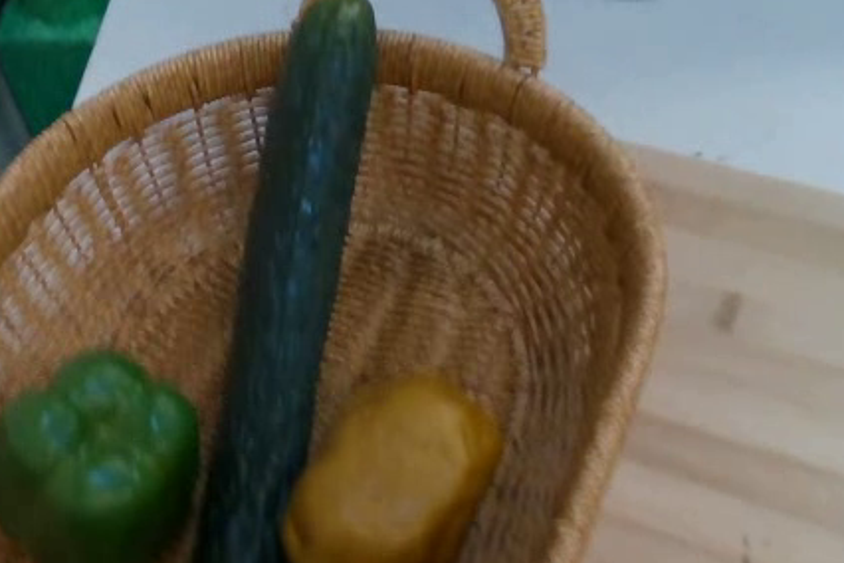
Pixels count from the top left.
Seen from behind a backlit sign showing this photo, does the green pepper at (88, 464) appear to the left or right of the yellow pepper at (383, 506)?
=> right
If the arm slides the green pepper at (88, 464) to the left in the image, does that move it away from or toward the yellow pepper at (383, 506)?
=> away from
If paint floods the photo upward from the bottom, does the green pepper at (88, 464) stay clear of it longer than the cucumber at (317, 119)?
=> no
